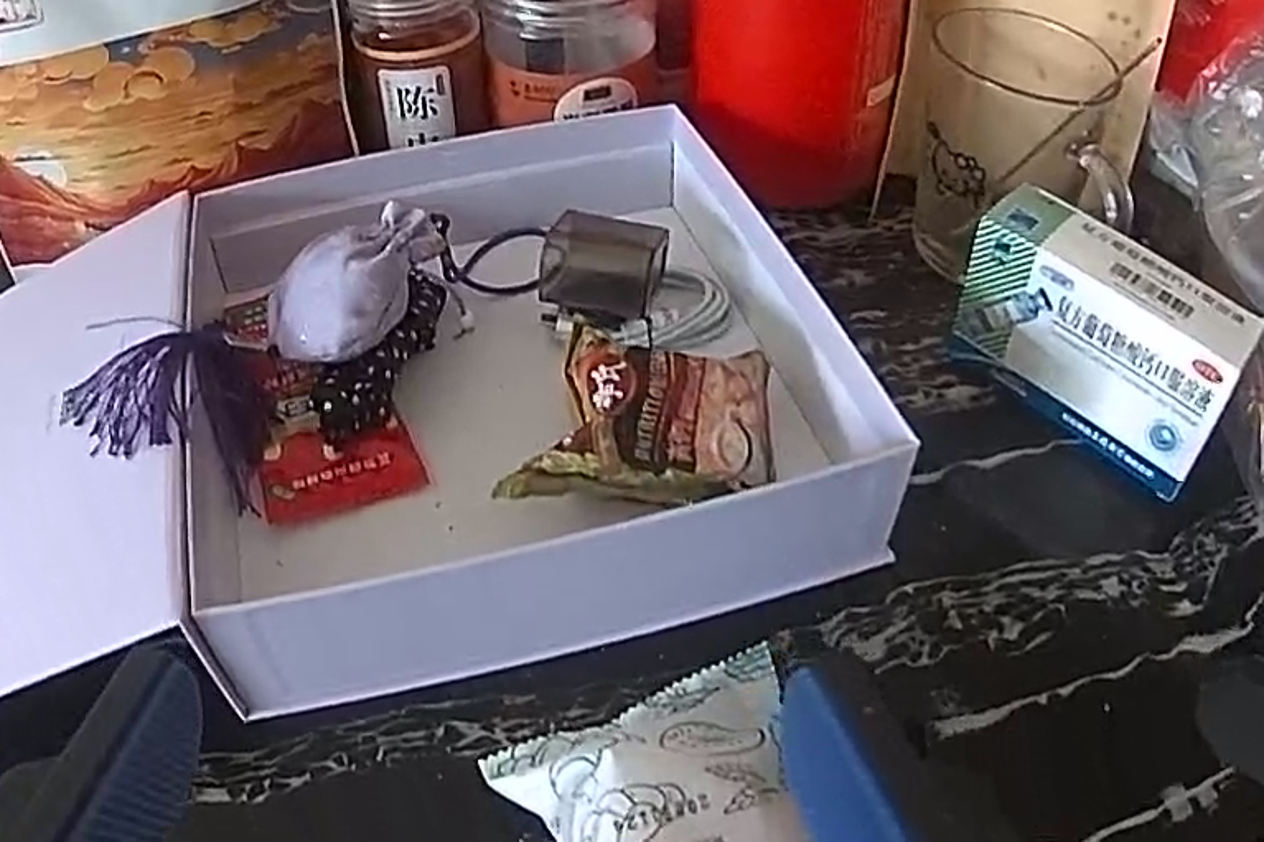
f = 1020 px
(1) If someone at the camera is told to take the rightmost of the two, which do they pick, the grey charger at column 597, row 271 or the red canister at column 793, row 30?
Solution: the red canister
(2) In a mirror-image copy of the picture, is the grey charger at column 597, row 271 farther left than the red canister at column 793, row 30?
Solution: no
(3) If a visual-servo error is the purple tassel at column 147, row 394's pixel position minus the red sachet at column 345, row 467's, does the x part of that error point right or left?
Solution: left
(4) If I poke the purple tassel at column 147, row 394 on its right side, will it slide toward the centre of the photo?
Solution: no
